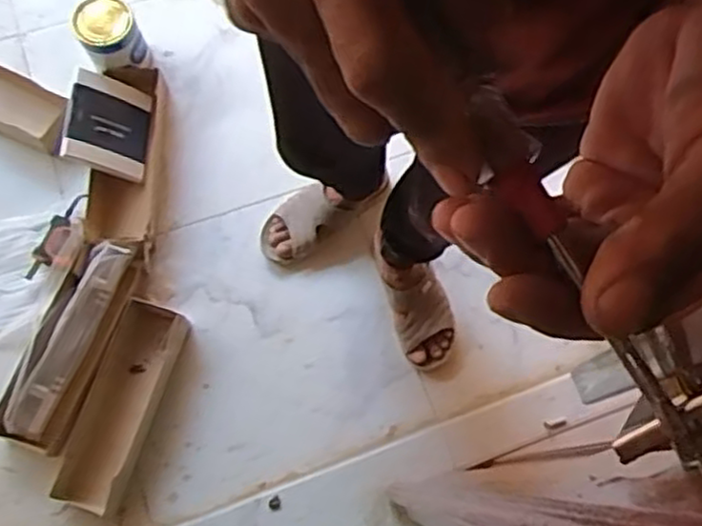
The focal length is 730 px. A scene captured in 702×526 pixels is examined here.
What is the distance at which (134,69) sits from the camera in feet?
4.569

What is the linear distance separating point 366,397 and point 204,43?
29.48 inches

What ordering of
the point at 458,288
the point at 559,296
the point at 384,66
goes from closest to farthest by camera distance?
the point at 384,66, the point at 559,296, the point at 458,288

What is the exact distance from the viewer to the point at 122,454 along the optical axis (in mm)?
1182

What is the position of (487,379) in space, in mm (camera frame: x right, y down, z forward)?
(238, 203, 1255)

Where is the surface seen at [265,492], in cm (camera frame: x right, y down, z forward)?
(-13.9, 37.6, 120.3)

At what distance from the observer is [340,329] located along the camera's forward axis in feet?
4.221

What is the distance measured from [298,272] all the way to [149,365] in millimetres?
301

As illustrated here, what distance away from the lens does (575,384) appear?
1234mm

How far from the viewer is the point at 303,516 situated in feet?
3.880

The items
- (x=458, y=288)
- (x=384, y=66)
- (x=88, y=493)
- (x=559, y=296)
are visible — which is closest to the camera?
(x=384, y=66)

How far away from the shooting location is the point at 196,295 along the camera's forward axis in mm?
1290

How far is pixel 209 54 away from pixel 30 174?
40.2 cm

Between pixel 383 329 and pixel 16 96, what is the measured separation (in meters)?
0.872

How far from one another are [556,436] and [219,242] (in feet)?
2.211

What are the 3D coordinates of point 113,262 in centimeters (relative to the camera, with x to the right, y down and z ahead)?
(-40.9, -0.1, 127.7)

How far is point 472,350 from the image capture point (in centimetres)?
126.8

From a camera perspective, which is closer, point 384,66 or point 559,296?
point 384,66

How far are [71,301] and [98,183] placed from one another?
226 millimetres

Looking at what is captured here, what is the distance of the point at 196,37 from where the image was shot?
1428mm

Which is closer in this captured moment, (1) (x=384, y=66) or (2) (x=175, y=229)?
(1) (x=384, y=66)

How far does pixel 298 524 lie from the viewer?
1.178 meters

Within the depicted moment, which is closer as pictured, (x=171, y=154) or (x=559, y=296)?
(x=559, y=296)
